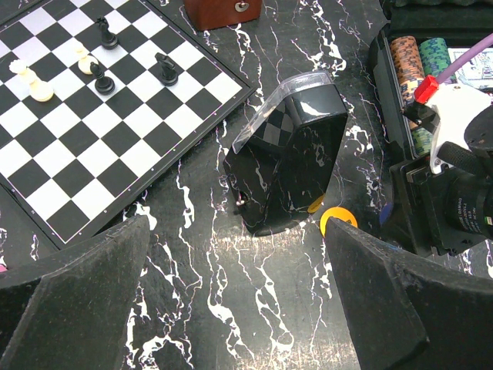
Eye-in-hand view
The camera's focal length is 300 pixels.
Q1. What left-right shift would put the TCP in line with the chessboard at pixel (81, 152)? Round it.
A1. Looks like 19cm to the left.

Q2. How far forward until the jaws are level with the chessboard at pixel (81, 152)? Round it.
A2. Around 18cm to go.

